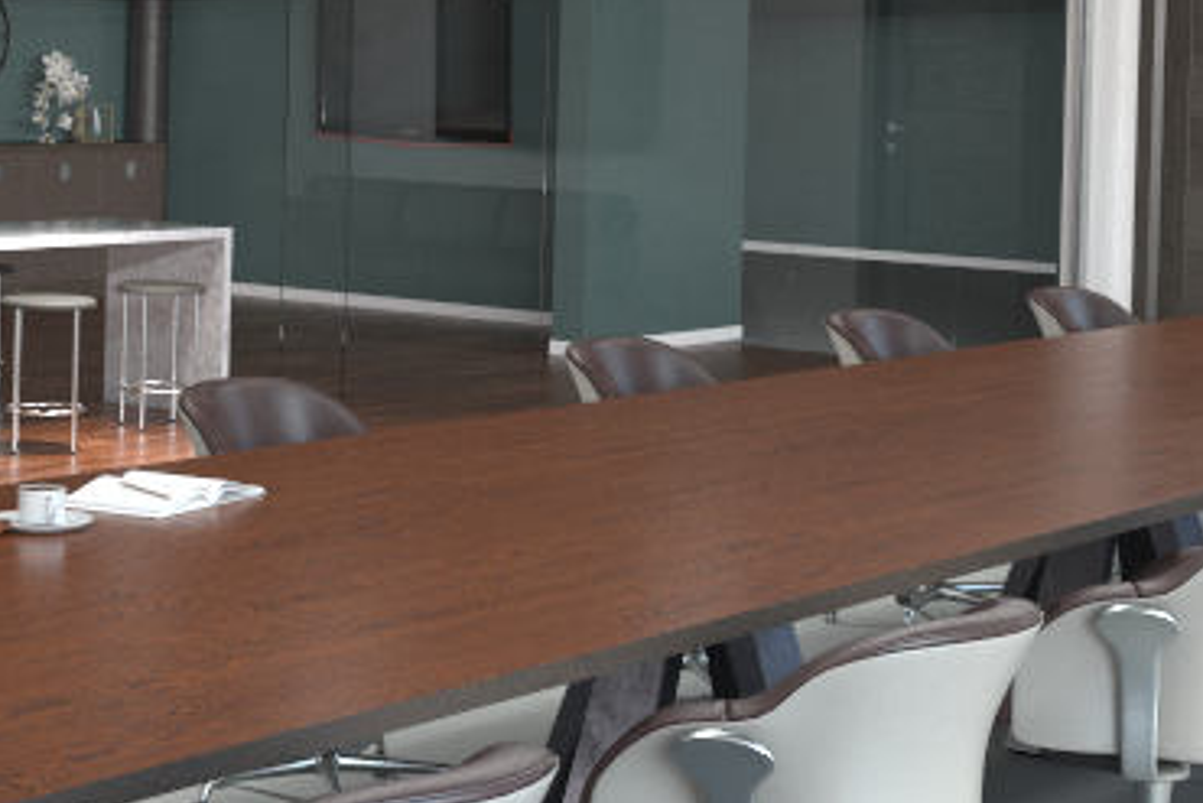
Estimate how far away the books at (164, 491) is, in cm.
432.0
